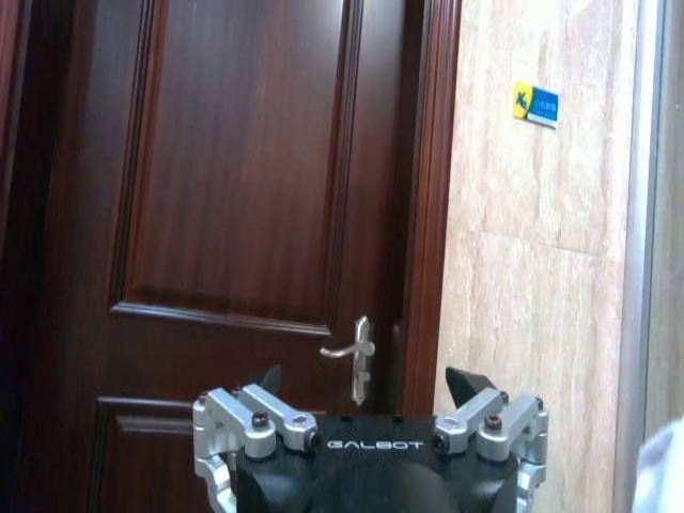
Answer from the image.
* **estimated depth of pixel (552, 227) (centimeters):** 75.8
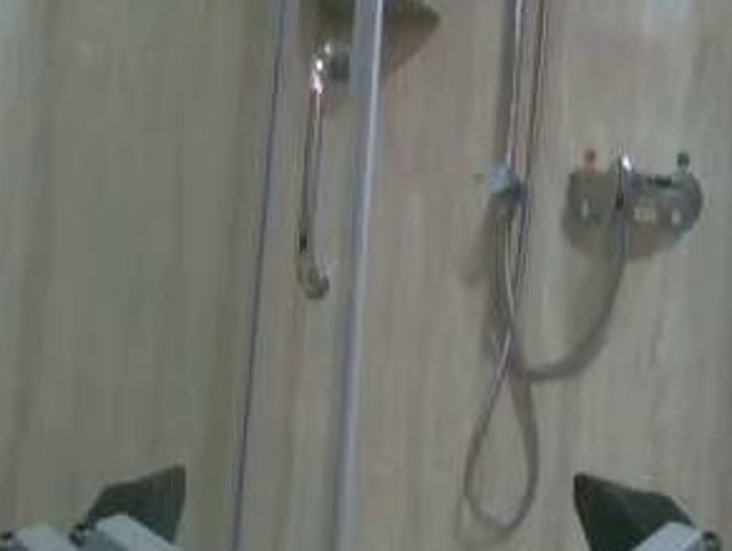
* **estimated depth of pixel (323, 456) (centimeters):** 65.5
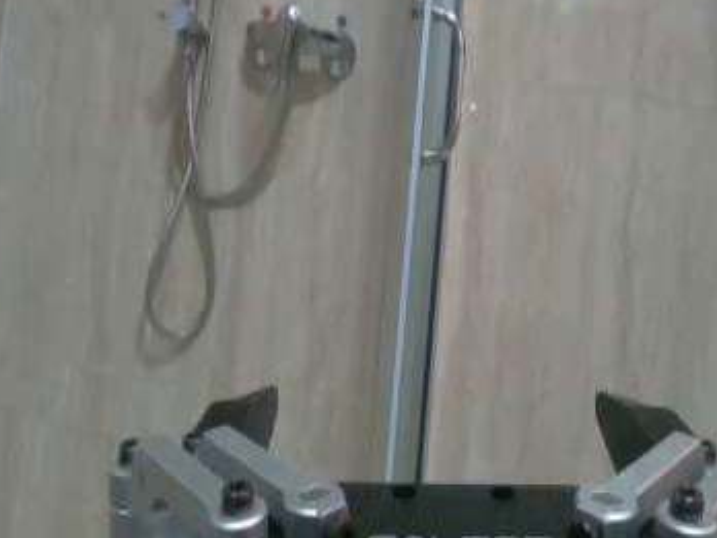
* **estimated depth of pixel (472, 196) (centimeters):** 121.0
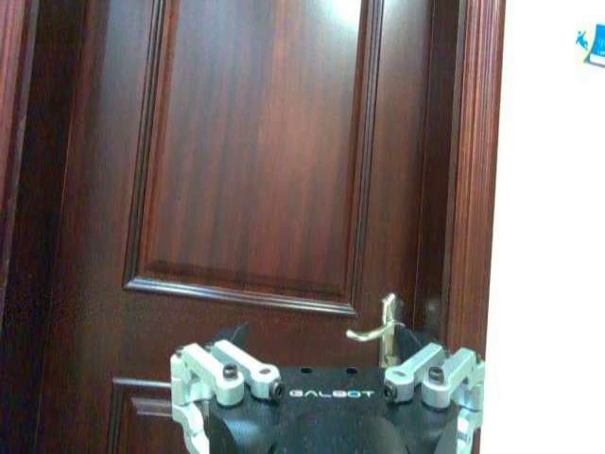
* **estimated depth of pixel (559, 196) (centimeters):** 54.5
